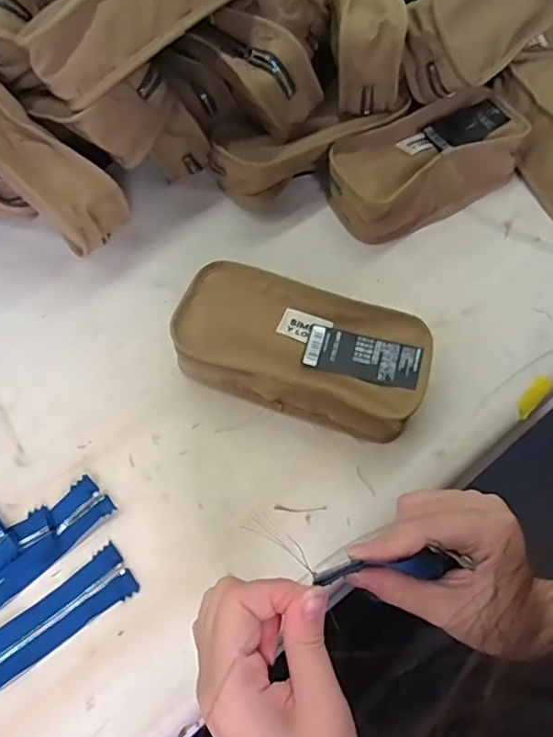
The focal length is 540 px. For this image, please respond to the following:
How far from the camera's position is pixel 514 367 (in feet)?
1.442

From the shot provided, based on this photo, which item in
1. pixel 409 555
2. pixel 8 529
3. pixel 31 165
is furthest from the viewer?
pixel 31 165

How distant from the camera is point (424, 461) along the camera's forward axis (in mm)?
403

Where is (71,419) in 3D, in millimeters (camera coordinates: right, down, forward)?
(-160, 40, 425)

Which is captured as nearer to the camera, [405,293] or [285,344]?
[285,344]

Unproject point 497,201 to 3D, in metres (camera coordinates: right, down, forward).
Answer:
(0.213, -0.161, 0.516)

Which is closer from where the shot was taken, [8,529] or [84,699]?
[84,699]

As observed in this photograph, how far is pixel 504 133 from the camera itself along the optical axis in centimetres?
49.1

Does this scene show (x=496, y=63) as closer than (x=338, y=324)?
No

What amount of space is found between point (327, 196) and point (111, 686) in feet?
1.415

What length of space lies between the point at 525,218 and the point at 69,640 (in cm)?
51.2

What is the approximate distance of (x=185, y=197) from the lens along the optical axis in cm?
52.4

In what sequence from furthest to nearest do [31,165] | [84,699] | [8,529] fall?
[31,165] > [8,529] > [84,699]

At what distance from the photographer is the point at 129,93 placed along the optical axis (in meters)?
0.422

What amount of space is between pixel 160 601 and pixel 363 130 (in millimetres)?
418

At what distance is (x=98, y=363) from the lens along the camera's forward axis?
446mm

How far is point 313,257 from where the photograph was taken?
1.635 ft

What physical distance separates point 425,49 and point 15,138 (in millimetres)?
347

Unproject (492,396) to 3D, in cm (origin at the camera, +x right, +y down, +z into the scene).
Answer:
(17.2, 2.2, 42.6)

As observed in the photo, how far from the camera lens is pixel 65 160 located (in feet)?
1.399

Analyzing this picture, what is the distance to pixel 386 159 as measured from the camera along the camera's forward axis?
0.485 m

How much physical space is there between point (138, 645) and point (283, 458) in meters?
0.157

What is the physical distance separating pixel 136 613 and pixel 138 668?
0.108 feet
